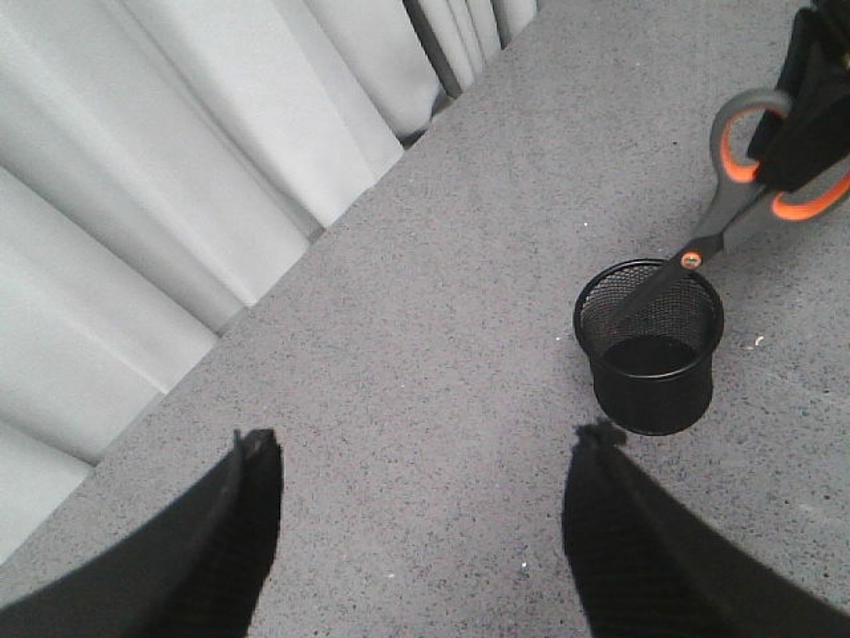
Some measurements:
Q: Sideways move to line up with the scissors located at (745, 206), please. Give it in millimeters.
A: right 175mm
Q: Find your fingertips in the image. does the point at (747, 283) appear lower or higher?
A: higher
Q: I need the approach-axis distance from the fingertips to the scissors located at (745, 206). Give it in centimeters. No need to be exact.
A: 25cm
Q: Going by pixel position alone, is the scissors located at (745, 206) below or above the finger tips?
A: above
